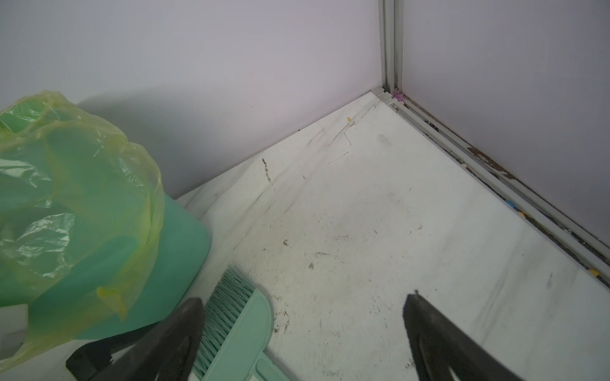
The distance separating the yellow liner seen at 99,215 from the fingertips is 21.7 cm.
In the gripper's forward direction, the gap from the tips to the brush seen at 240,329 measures 11.6 cm.
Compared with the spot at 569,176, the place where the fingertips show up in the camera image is lower.
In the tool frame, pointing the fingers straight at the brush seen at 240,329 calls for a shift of 8.0 cm to the left and 20.8 cm down.
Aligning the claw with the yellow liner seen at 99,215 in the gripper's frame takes 18.7 cm to the left and 2.7 cm down.
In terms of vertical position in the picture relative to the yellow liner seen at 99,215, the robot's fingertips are further down.
